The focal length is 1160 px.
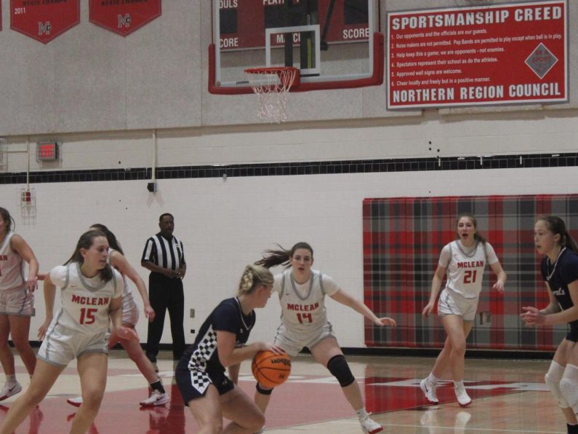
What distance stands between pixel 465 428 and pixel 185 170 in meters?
8.76

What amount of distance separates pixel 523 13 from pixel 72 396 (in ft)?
25.6

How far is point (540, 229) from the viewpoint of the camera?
7.71m

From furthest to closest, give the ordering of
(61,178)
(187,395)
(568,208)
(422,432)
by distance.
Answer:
(61,178), (568,208), (422,432), (187,395)

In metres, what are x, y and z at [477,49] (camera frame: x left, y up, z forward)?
(-2.52, 2.25, 15.69)

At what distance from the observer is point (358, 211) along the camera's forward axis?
16.4m

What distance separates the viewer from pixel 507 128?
51.3 ft

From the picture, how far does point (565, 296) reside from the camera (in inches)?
306

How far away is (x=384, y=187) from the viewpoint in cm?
1627

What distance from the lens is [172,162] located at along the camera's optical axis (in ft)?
57.3

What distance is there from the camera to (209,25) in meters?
17.0

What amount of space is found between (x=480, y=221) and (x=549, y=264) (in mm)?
7801

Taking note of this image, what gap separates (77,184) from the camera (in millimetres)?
17993

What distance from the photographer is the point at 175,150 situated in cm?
1745

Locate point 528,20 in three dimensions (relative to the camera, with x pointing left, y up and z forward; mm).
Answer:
(-3153, 2586, 15408)

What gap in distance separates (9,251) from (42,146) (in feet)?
24.3

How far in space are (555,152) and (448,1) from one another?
8.20 feet

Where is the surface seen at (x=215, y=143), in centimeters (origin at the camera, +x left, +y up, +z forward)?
(109, 109, 1720)

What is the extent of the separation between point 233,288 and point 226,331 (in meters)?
10.0

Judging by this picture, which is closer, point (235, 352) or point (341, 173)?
point (235, 352)

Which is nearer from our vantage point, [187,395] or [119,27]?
[187,395]

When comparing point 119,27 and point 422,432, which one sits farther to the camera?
point 119,27

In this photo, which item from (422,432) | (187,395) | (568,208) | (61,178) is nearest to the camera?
(187,395)
